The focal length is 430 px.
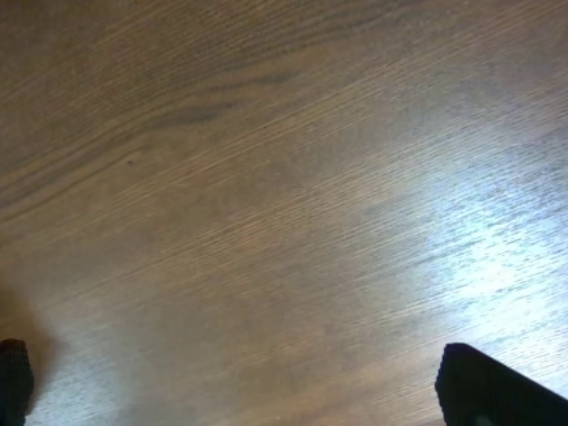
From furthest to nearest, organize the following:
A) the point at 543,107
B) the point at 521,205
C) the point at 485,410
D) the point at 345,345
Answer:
1. the point at 345,345
2. the point at 521,205
3. the point at 543,107
4. the point at 485,410

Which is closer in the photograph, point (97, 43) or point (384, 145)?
point (97, 43)

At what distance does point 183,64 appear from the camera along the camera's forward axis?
0.814 ft

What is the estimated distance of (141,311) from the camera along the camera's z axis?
1.009 feet

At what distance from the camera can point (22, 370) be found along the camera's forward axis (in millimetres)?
86

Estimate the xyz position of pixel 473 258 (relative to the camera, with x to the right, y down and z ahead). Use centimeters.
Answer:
(12.8, 3.1, 30.6)

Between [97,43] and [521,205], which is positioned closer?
[97,43]

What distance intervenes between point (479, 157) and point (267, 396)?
0.236m

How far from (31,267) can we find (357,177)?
9.39 inches

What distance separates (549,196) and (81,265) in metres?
0.319

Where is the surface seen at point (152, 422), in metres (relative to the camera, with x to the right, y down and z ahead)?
(-0.112, 0.177, 0.347)

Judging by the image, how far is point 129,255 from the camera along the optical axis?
0.291 meters

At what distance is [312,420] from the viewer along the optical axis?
35.3 centimetres

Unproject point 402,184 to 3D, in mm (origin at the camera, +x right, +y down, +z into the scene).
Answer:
(76, -18, 284)

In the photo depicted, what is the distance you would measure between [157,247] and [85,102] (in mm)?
107

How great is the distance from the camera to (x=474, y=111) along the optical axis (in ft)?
0.886

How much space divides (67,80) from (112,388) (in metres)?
0.242

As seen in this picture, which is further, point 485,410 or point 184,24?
point 184,24

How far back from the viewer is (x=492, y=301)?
32.0 centimetres

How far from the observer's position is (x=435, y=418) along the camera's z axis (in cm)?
35.8

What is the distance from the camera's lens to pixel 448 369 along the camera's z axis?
9.6cm

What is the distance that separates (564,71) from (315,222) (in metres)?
0.170

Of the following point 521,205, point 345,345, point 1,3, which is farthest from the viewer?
point 345,345
